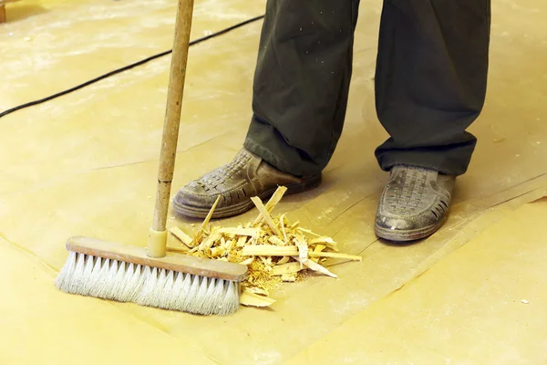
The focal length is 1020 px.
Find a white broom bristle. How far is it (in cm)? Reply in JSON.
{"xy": [147, 285], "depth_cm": 167.9}
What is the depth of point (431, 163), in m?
1.93
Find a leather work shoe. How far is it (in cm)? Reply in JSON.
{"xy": [237, 187], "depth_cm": 193.0}
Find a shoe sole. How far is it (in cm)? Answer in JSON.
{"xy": [244, 203], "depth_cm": 194.1}
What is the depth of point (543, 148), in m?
2.18
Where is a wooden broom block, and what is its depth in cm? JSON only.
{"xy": [158, 263], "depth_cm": 166.4}
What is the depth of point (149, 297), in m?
1.67
